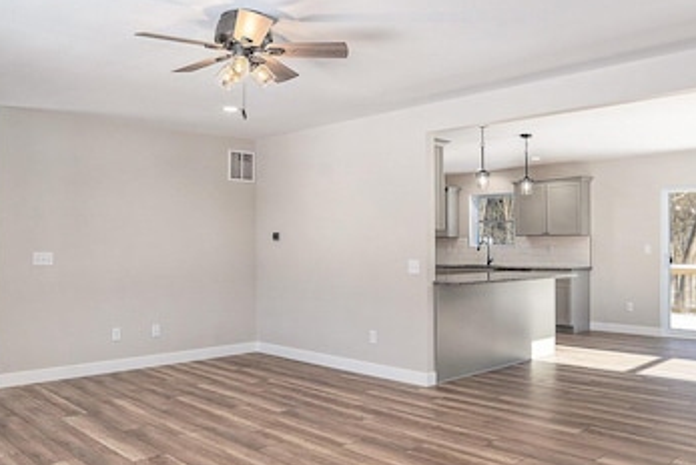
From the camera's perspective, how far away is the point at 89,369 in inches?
230

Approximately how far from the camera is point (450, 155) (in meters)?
8.48

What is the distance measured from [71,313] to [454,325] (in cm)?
370

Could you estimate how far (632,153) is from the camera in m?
8.11

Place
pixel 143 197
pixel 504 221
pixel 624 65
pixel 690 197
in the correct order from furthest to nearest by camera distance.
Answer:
pixel 504 221
pixel 690 197
pixel 143 197
pixel 624 65

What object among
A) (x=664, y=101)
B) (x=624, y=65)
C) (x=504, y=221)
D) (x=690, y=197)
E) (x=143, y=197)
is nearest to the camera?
(x=624, y=65)

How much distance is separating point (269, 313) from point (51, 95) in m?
3.27

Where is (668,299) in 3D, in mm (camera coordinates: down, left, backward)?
(933, -4442, -8046)

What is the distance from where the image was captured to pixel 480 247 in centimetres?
999

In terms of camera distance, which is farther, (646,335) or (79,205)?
(646,335)

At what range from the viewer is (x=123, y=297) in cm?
612

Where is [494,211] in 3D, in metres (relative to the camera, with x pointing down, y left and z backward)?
(-0.35, -2.49, -9.97)

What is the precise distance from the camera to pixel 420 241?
17.7 ft

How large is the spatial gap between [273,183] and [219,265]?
1.14 meters

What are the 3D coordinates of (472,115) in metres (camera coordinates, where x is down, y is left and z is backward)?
(-0.97, -1.04, -4.92)

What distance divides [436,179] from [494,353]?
6.49 feet

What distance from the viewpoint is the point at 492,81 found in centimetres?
454

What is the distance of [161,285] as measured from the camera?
6390 millimetres

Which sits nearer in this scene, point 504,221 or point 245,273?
point 245,273

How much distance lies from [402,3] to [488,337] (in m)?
3.91

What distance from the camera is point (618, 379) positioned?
18.0 feet

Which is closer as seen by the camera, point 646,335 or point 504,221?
point 646,335

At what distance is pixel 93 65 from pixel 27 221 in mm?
2118
